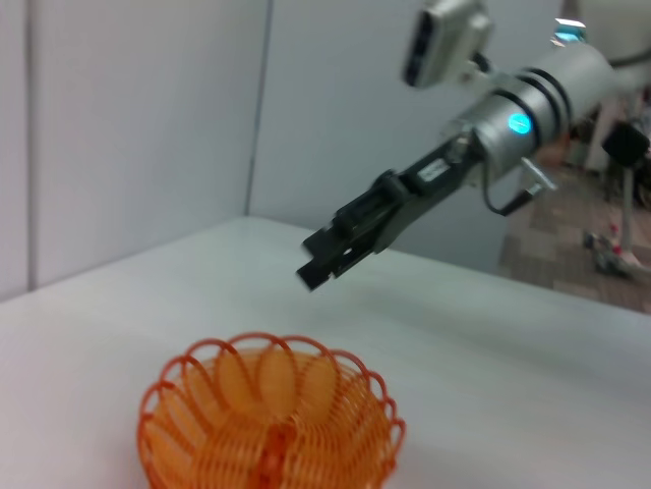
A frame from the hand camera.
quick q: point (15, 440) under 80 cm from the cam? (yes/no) yes
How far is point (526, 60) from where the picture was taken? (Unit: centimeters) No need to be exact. About 77 cm.
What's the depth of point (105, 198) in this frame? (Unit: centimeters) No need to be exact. About 59 cm from the camera.
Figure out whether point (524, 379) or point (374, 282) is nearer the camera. Point (524, 379) sits closer.
